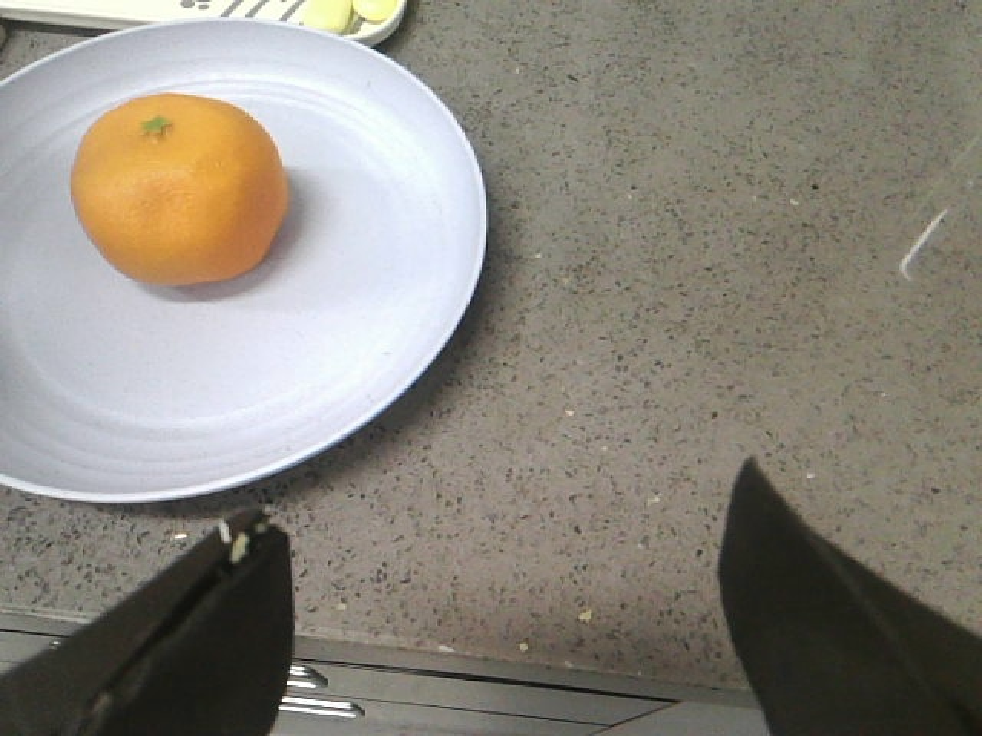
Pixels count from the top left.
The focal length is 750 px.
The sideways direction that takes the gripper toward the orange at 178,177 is left.
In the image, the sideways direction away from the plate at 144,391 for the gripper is right.
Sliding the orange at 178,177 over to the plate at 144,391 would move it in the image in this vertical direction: down.
